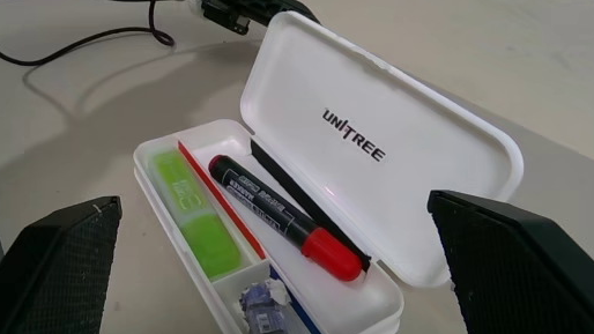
the red marker at <319, 246> real width: 0.7 in
line length the green marker at <208, 238> to the red marker at <319, 246>: 2.5 in
